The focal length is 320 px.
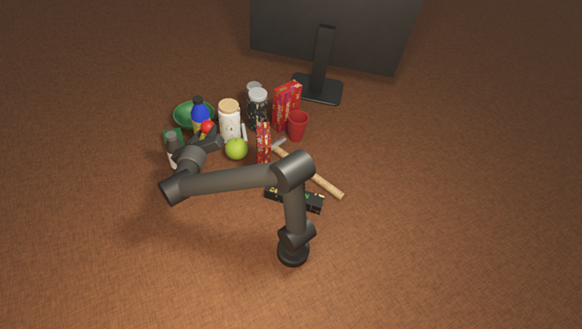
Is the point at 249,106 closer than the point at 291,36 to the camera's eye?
Yes

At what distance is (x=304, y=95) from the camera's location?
128.3 centimetres

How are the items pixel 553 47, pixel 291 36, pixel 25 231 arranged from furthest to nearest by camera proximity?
pixel 553 47 > pixel 291 36 > pixel 25 231

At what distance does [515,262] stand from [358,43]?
0.848m

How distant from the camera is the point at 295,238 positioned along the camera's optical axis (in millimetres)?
739

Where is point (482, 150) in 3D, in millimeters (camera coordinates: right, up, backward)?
(714, 53, -1192)

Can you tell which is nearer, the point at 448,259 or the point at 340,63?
the point at 448,259

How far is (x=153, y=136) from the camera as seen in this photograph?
1.083 metres

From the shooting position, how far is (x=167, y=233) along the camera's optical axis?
86.5cm

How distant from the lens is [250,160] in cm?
105.5

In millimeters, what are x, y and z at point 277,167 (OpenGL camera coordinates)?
(-27, -6, -611)

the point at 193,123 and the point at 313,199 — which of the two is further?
the point at 193,123

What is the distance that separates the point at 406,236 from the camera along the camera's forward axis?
93.0cm

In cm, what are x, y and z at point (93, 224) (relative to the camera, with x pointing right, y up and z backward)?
(-53.1, -16.3, -86.2)

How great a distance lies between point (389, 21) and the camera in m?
1.064

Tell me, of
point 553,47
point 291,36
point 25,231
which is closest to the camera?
point 25,231

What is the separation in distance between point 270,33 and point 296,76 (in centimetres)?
23.2

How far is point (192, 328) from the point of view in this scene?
0.725 meters

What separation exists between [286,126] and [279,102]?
12.9 centimetres

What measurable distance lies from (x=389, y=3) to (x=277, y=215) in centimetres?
76.0

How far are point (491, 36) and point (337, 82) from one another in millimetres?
1081

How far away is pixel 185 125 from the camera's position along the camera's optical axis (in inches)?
44.11

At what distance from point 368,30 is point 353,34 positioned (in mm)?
51
